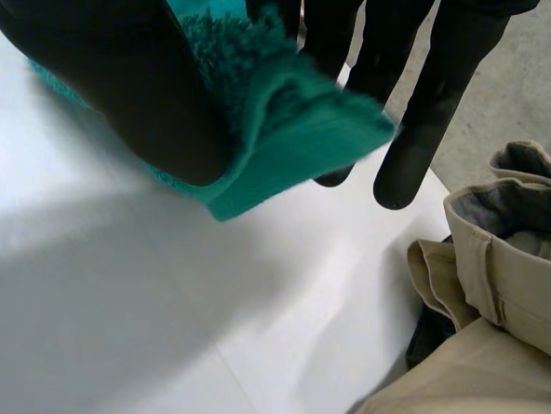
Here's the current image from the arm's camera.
Question: Estimate the distance between the camera and pixel (340, 343). [centimeters]
Answer: Approximately 20.9 cm.

Question: Find the depth of pixel (57, 301). [centimeters]
Answer: It's roughly 12.8 cm from the lens.

Question: What is the depth value of pixel (465, 96), in centimeters?
Answer: Its depth is about 55.6 cm.

Question: Which of pixel (236, 344) and pixel (371, 161) is at the front, depth-wise?
Answer: It's pixel (236, 344).

Question: What's the distance to pixel (96, 348) from the camera position, in centimeters?
Answer: I'd estimate 12.8 cm.

